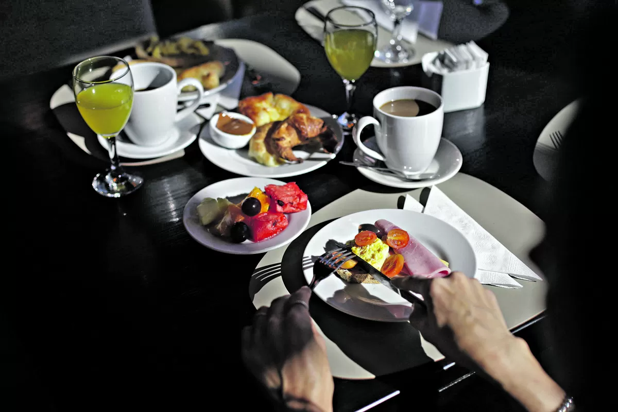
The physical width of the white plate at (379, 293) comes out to 19 centimetres.
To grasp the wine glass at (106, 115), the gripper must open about 6 centimetres.
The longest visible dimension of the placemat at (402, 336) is 34 centimetres.
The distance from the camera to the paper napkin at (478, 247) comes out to 100 centimetres.
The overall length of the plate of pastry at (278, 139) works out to 20 centimetres.
